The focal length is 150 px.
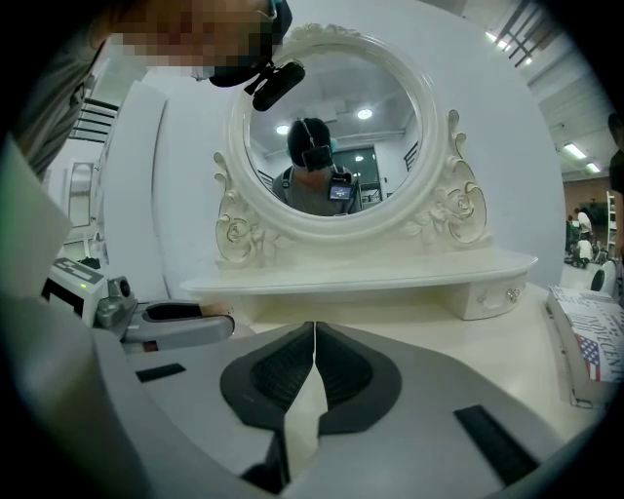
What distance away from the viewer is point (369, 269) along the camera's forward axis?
9.10 inches

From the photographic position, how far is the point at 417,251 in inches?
10.45

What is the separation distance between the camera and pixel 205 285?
0.847 ft

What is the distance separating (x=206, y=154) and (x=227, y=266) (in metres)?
0.38

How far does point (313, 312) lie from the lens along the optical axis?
11.31 inches

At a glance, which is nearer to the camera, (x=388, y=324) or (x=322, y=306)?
(x=388, y=324)

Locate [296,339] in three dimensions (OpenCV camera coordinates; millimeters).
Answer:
(-11, 55, 82)

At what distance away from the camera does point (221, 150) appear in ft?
1.01

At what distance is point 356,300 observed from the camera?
29.4cm

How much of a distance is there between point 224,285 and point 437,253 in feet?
1.40

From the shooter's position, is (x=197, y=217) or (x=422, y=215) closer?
(x=422, y=215)

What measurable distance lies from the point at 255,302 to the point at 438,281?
31.6 centimetres

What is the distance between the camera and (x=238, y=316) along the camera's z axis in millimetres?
253

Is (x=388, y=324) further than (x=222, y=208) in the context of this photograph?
No

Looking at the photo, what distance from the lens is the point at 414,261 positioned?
0.824ft

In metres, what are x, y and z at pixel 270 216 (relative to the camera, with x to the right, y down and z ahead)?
(-0.096, -0.073, 0.310)

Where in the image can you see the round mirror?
(331,126)

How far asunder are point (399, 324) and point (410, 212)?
203 mm
